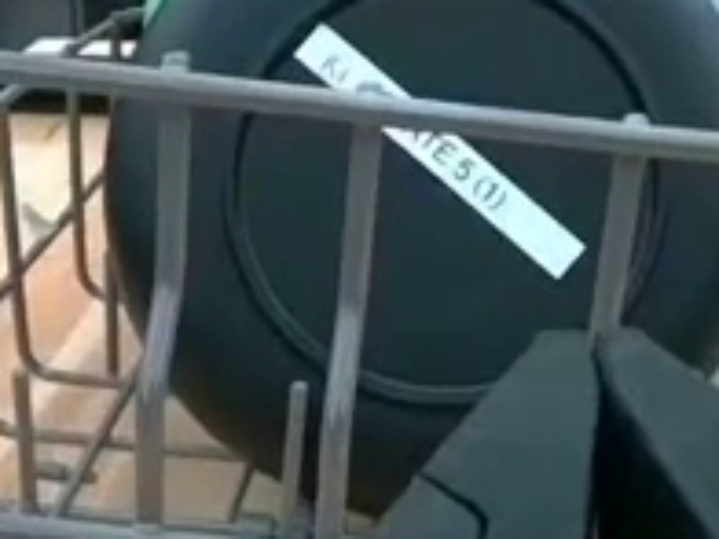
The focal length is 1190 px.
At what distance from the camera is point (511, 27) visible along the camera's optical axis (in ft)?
0.88

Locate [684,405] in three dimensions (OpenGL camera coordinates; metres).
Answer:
(0.024, -0.010, -0.084)

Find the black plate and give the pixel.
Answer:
(453, 199)

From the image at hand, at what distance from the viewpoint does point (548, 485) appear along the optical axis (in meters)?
0.07

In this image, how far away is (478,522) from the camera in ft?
0.23

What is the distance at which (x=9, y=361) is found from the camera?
1.581ft

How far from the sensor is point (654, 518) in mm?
80

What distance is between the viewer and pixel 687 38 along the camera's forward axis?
26.4 cm

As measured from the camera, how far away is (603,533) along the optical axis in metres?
0.09

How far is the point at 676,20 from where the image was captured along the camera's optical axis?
263 mm
